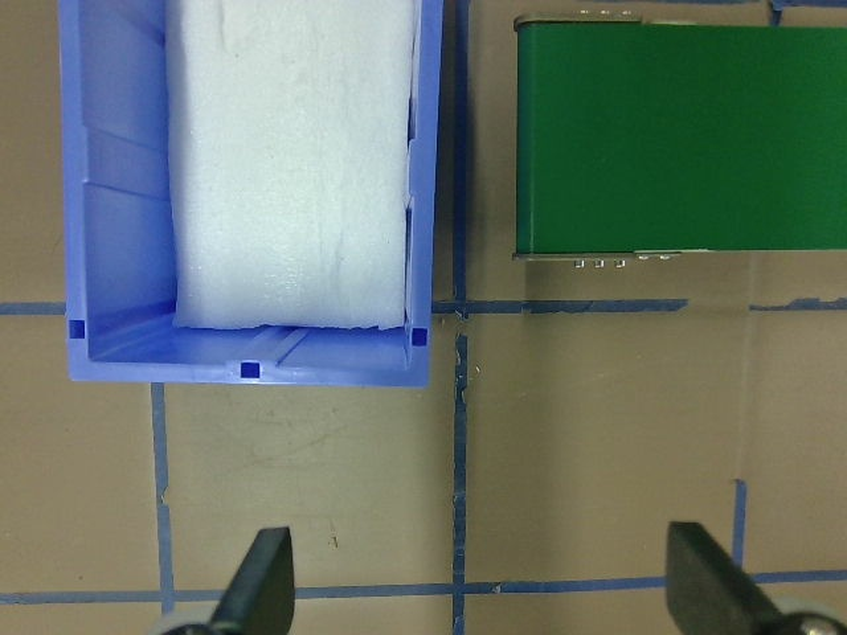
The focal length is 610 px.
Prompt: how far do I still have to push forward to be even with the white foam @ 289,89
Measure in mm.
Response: 294 millimeters

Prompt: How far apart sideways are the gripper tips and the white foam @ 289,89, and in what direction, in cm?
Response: left: 11.2 centimeters

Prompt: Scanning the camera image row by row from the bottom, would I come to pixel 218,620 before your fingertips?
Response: yes

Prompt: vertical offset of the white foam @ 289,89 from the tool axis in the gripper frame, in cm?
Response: up: 18.8 centimeters

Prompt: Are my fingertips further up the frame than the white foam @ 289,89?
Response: no

